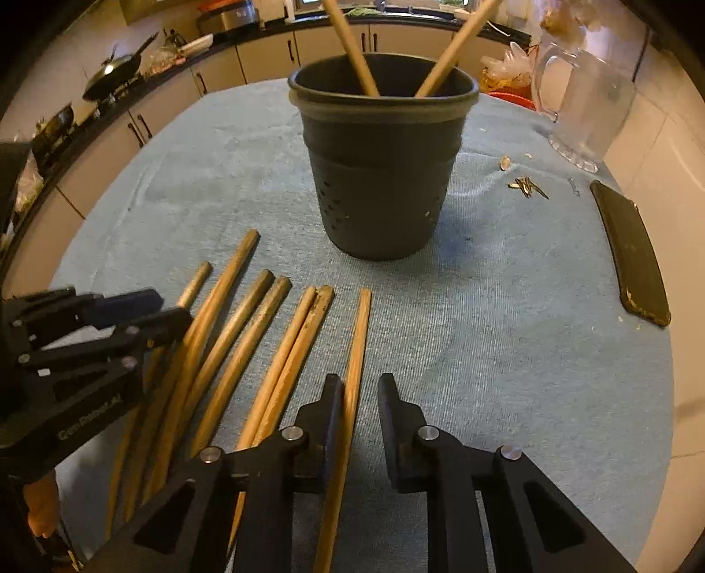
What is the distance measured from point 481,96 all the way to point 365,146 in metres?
0.36

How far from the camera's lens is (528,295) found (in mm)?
144

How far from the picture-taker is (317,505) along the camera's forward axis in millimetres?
105

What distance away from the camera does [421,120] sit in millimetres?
74

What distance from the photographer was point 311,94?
0.07 metres

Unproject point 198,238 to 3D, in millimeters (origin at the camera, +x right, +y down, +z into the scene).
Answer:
(-119, -54, 173)

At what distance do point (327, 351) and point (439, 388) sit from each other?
0.06 metres

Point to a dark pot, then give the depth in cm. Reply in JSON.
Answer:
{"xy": [381, 176], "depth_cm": 10.0}

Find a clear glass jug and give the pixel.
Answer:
(586, 106)

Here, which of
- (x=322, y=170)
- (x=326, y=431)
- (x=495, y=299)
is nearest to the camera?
(x=326, y=431)

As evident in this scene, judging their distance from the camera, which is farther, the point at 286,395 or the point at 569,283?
the point at 569,283

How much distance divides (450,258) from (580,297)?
10.2cm

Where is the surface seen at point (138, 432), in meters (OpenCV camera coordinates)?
(-0.136, 0.076, 0.114)

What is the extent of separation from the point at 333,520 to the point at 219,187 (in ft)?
0.83

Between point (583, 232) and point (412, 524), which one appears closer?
point (412, 524)

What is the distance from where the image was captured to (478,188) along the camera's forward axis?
0.18 m

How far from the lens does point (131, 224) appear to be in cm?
19.3

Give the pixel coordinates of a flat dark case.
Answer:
[630, 251]

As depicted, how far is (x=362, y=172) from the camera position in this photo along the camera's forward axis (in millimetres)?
99

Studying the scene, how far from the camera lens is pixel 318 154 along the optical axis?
0.10 m
